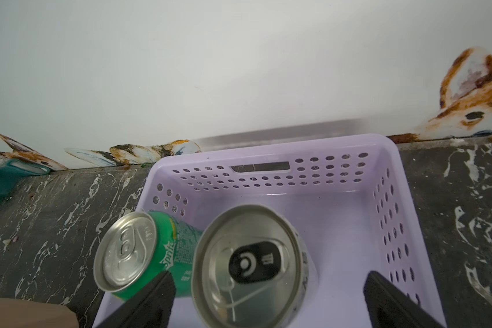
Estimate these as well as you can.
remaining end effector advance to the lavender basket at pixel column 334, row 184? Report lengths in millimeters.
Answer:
Roughly 136 mm.
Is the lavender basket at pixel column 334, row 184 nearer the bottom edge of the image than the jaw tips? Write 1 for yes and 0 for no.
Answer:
0.
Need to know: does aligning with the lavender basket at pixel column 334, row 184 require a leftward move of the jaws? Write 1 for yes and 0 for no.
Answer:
0
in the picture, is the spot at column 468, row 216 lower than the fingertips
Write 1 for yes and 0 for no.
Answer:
0.
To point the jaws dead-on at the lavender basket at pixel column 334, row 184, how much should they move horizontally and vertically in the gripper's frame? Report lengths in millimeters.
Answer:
76 mm right, then 30 mm down.
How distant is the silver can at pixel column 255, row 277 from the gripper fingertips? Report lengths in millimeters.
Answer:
Roughly 11 mm.
